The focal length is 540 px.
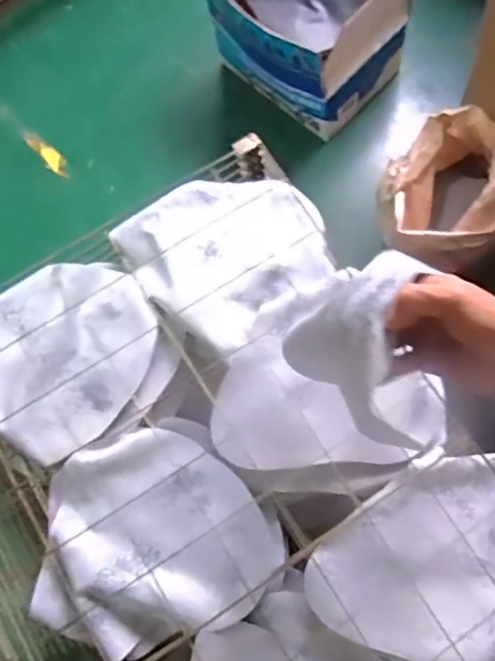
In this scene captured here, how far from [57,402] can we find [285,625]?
1.563ft

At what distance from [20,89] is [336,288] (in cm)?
142.4

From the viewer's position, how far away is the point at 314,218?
89.4cm

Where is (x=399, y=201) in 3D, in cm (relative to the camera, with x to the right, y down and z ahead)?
(34.9, -28.9, 119.6)

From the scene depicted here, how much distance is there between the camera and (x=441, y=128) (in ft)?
3.880

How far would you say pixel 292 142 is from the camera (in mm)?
1749

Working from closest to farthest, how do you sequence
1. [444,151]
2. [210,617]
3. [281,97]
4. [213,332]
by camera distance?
1. [210,617]
2. [213,332]
3. [444,151]
4. [281,97]

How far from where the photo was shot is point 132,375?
0.872 meters

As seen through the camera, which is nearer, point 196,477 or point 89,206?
point 196,477

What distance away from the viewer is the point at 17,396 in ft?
2.808

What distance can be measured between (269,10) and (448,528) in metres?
1.345

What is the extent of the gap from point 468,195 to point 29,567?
122.1 centimetres

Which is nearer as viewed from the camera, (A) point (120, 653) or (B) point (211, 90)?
(A) point (120, 653)

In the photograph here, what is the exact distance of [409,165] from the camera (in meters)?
1.190

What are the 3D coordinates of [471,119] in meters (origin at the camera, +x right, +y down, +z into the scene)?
(0.495, -0.461, 1.150)

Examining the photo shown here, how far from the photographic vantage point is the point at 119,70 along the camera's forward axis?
1804 mm

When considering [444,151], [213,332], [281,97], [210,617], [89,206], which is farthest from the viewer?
[89,206]

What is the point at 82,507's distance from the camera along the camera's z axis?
31.92 inches

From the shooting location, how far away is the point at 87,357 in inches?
35.17

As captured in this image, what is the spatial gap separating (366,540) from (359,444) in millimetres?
135

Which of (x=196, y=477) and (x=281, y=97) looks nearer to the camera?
(x=196, y=477)

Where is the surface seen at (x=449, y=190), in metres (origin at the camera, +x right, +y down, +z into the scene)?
(0.507, -0.345, 1.300)

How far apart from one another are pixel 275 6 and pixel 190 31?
42.2 centimetres
